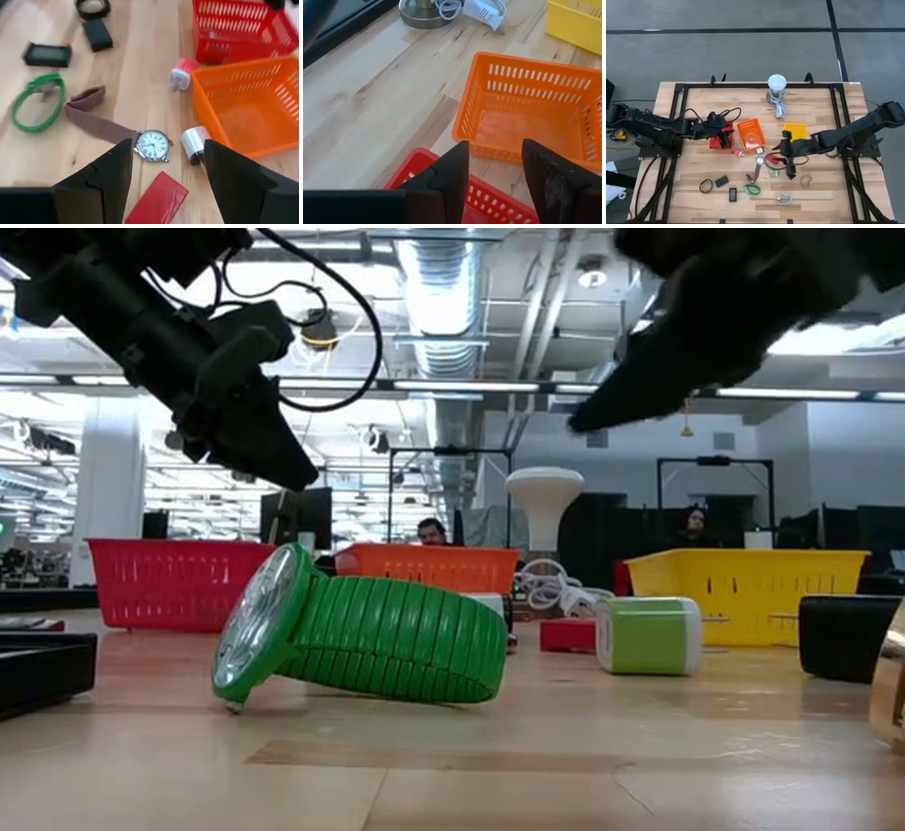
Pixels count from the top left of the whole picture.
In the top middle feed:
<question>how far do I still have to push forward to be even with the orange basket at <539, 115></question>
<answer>141 millimetres</answer>
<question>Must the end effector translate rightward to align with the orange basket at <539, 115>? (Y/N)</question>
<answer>Y</answer>
